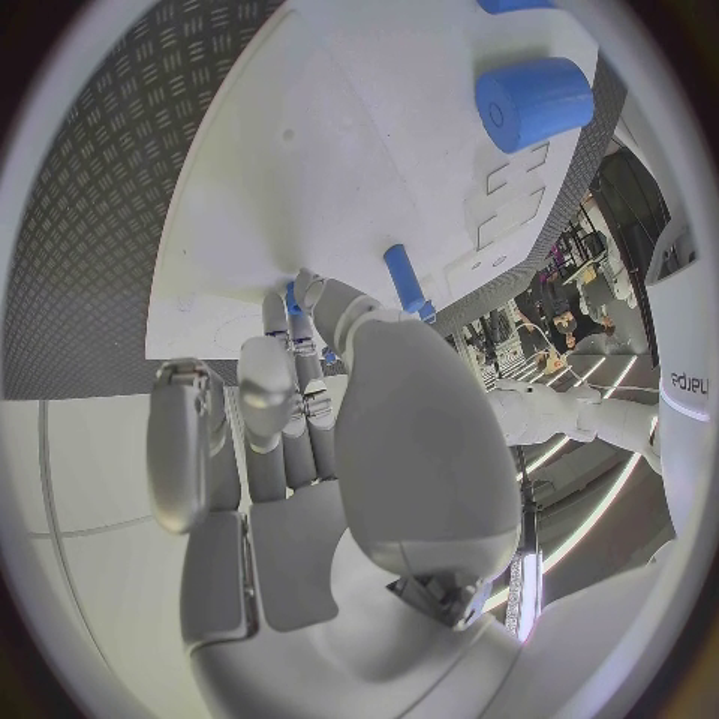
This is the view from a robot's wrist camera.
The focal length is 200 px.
Q: Hey, which is nearer the camera, the point at <352, 265> or the point at <367, 176>?
A: The point at <367, 176>.
Q: how far the point at <330, 256> from the point at <297, 261>
[inches]
A: 0.9 in.
Q: Depth reading at the point at <471, 291>? [inches]
A: 12.3 in.
Q: Estimate depth: the point at <330, 256>. [inches]
A: 5.2 in.
Q: Say whether the point at <397, 276> is located less than 10 in from the camera that shot this. Return a boolean.
A: True
Q: Assess if the point at <352, 277> is at a larger distance from the camera than the point at <297, 261>. Return a boolean.
A: True
Q: Please compute the straight-line distance between the point at <397, 276> and the point at <352, 277>. [inches]
A: 1.8 in.
